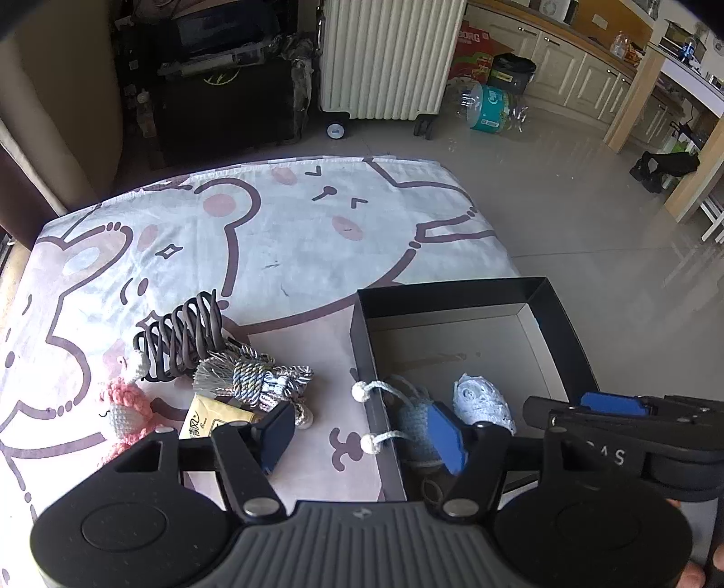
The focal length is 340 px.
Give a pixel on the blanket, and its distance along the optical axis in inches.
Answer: 289,235, 14.9 inches
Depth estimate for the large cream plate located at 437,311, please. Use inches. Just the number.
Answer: No large cream plate in view.
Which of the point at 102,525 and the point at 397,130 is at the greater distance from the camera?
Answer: point at 397,130
